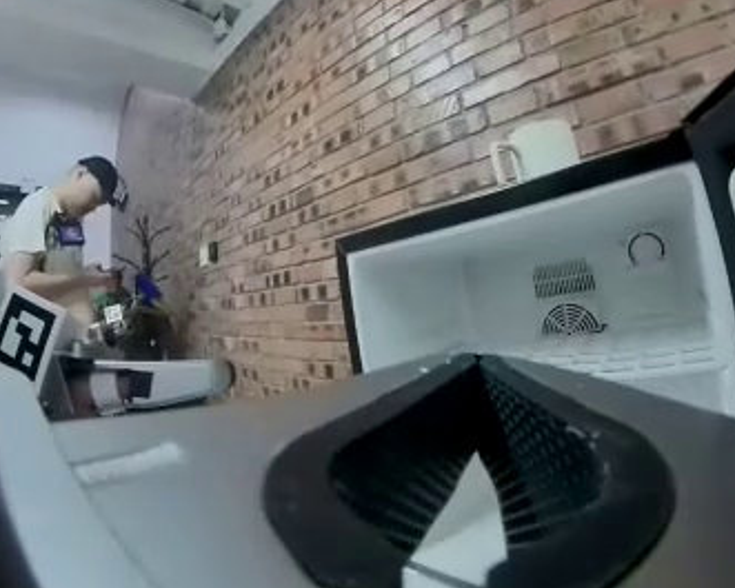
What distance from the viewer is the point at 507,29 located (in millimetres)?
515

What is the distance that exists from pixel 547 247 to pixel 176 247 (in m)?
2.33

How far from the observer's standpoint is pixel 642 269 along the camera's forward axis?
327mm

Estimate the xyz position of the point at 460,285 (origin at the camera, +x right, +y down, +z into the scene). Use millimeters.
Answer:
(148, -11, 536)

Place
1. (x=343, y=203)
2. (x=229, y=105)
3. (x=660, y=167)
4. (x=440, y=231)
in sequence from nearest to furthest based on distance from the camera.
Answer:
(x=660, y=167)
(x=440, y=231)
(x=343, y=203)
(x=229, y=105)

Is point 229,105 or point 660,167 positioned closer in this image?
point 660,167

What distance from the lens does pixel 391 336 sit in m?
0.44

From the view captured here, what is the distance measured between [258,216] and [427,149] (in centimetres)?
81.5

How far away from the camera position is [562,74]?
0.46 meters

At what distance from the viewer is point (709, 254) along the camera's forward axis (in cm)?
15.4

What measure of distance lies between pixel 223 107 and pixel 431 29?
1.31 metres

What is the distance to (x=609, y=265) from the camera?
359 mm

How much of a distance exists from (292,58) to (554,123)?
45.42 inches

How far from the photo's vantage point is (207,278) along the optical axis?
1.78 m

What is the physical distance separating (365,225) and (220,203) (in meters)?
1.01

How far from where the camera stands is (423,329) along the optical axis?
0.48 meters

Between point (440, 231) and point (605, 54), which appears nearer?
point (440, 231)

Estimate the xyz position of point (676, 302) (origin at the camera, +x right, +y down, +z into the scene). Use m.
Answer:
(0.361, 0.036, 0.302)

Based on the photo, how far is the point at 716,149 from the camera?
0.307ft

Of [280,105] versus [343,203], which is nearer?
[343,203]

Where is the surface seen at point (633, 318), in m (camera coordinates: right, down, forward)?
(0.327, 0.052, 0.347)

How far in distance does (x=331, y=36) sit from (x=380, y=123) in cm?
44.5

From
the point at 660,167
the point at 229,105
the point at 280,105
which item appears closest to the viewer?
the point at 660,167
